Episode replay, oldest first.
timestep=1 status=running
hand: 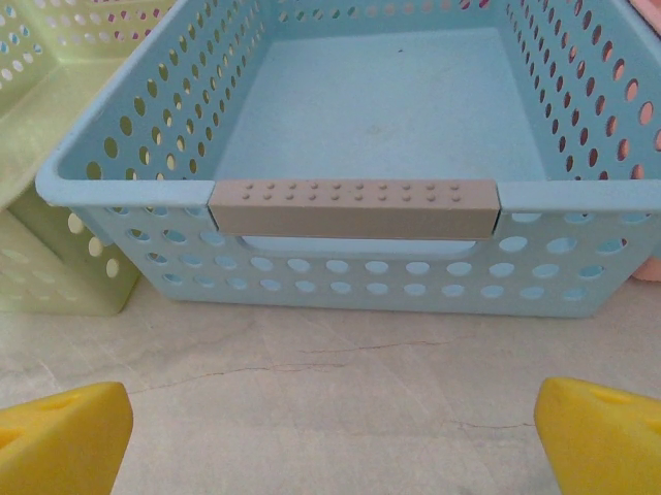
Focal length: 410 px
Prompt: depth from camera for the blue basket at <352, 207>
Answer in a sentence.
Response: The camera sees the blue basket at <352, 207> at a depth of 116 millimeters.

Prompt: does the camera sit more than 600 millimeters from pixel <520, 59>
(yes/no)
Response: no

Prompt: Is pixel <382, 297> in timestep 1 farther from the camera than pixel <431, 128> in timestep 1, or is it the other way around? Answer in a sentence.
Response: Between pixel <382, 297> in timestep 1 and pixel <431, 128> in timestep 1, the object deeper in the scene is pixel <431, 128> in timestep 1.

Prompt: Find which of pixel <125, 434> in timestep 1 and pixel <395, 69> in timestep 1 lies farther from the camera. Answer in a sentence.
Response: Between pixel <125, 434> in timestep 1 and pixel <395, 69> in timestep 1, the one lying at greater depth is pixel <395, 69> in timestep 1.

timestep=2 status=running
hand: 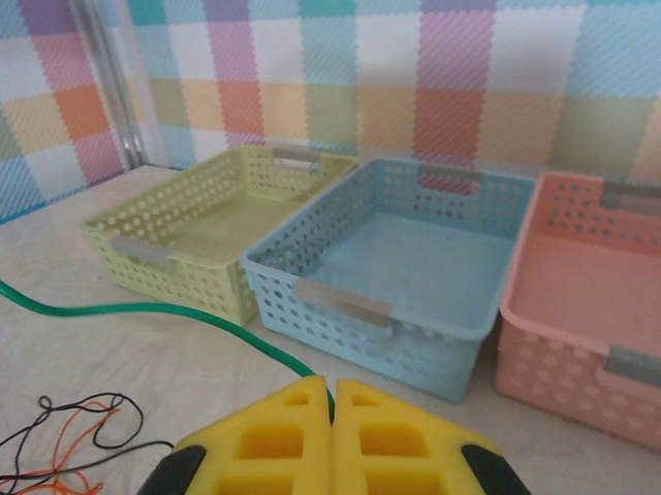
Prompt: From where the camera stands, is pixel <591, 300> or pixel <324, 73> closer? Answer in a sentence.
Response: Of pixel <591, 300> and pixel <324, 73>, the shallower in depth is pixel <591, 300>.

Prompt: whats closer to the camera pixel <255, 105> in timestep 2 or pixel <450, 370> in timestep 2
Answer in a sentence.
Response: In the comparison between pixel <255, 105> in timestep 2 and pixel <450, 370> in timestep 2, the closer to the camera is pixel <450, 370> in timestep 2.

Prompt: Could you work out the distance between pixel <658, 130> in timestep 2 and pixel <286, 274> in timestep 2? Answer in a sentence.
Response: The real-world distance between pixel <658, 130> in timestep 2 and pixel <286, 274> in timestep 2 is approximately 439 millimeters.

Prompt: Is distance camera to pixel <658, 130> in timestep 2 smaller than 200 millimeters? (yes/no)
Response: no

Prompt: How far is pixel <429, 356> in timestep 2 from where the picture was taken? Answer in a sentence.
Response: The z-distance from the camera to pixel <429, 356> in timestep 2 is 292 millimeters.

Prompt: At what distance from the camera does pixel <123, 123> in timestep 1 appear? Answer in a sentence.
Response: The z-distance from the camera to pixel <123, 123> in timestep 1 is 187 millimeters.

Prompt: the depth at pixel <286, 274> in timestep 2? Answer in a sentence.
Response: Looking through the camera, pixel <286, 274> in timestep 2 is about 324 millimeters away.

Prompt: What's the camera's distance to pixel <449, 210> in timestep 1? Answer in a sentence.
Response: Pixel <449, 210> in timestep 1 appears at a camera distance of 112 millimeters.

